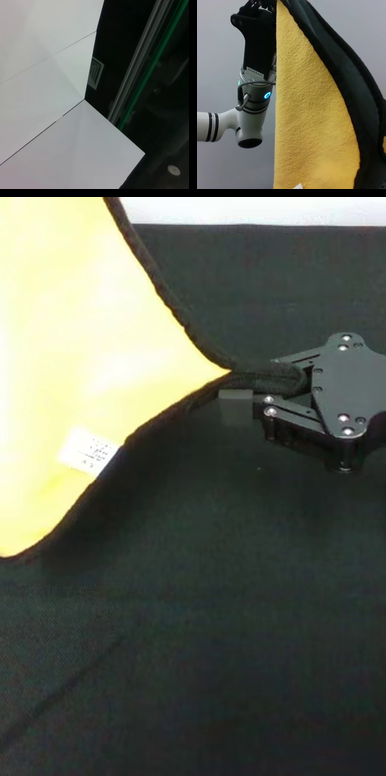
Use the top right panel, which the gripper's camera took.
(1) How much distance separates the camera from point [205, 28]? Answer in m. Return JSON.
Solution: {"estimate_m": 0.688}
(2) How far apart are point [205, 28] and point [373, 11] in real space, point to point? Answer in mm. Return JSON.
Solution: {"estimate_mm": 495}
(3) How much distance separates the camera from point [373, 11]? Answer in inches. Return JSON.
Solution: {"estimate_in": 28.3}
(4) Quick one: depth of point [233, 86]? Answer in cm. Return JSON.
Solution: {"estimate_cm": 70.0}
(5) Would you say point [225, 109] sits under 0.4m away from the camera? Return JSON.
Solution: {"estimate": false}
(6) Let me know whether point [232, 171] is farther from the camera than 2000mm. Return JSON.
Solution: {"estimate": false}
